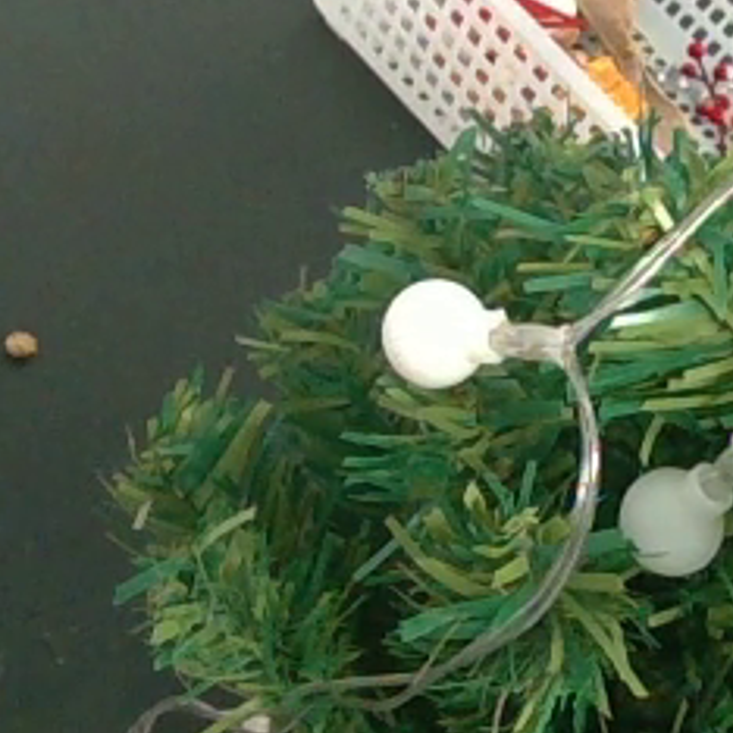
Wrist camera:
Query: I need the width of the white bulb located at (440,327).
Result: 0.6 inches.
Query: Depth estimate for the white bulb located at (440,327), please.
[A] 43.1 inches
[B] 12.6 inches
[C] 6.8 inches
[D] 23.3 inches
Result: C
